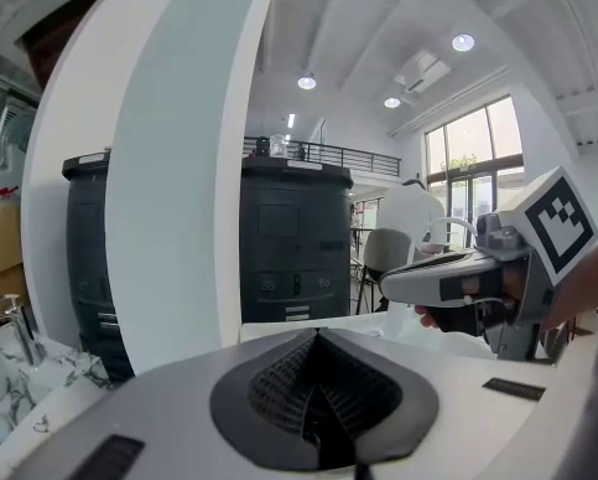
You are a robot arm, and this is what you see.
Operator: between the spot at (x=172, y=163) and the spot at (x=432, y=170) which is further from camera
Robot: the spot at (x=432, y=170)
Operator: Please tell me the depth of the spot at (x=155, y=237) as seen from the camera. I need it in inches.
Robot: 10.5 inches
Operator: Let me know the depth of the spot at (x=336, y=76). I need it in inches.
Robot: 181.5 inches
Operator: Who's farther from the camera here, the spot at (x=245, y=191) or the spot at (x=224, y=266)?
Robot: the spot at (x=245, y=191)
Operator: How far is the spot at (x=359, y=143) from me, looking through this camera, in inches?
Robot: 235.5 inches
